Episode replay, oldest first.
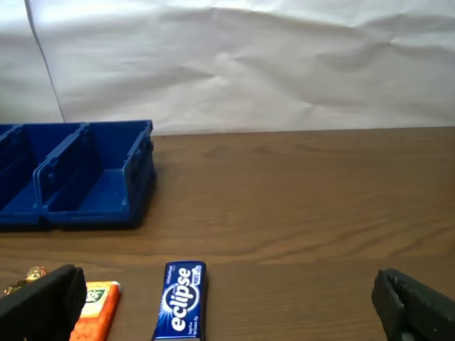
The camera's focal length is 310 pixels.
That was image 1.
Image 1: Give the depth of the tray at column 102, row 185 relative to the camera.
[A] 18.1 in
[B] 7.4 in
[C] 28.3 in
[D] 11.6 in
A
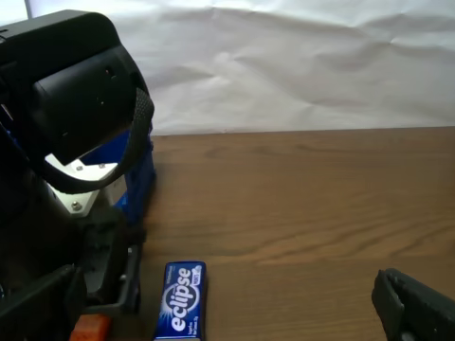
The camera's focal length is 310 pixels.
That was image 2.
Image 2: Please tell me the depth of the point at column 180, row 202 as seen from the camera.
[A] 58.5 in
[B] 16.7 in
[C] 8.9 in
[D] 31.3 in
B
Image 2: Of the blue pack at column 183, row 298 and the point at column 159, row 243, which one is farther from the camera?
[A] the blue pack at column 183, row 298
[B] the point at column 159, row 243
B
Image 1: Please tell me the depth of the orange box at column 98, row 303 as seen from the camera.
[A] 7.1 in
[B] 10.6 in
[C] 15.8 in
B
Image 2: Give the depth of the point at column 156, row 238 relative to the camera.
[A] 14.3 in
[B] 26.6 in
A
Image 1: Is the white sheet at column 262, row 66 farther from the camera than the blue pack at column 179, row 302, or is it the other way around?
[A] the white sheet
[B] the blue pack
A
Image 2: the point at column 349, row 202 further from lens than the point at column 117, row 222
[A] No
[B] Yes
B
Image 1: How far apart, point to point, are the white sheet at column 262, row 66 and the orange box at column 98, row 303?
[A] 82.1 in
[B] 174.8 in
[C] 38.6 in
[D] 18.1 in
D
